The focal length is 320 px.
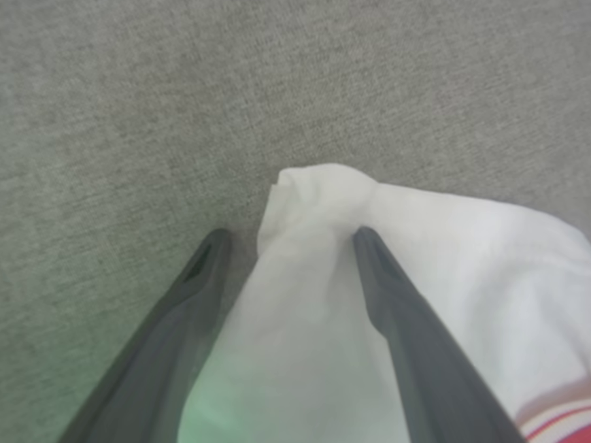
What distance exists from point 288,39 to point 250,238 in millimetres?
60

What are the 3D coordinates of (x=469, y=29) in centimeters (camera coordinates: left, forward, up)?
(-5.6, 10.0, 6.3)

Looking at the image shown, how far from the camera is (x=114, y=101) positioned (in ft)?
0.29

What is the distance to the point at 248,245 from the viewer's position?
98mm

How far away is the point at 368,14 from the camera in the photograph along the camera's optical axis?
9.5cm

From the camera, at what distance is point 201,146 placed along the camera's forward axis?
94 millimetres

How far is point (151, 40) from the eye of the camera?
8.7 cm

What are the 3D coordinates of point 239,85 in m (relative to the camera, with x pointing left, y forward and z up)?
(0.016, 0.093, 0.040)

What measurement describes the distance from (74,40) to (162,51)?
0.074 ft

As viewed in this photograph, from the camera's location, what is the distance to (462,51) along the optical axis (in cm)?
10.0

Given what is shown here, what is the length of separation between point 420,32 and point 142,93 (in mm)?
86

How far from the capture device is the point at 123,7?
0.280 ft

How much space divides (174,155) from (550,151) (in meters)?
0.13

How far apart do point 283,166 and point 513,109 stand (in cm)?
8.2

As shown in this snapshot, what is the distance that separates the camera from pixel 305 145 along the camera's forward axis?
9.9 cm

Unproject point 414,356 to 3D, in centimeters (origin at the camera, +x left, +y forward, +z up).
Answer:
(-2.5, 6.7, -2.8)

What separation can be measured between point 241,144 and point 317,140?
0.076 ft

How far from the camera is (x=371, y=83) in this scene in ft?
0.32
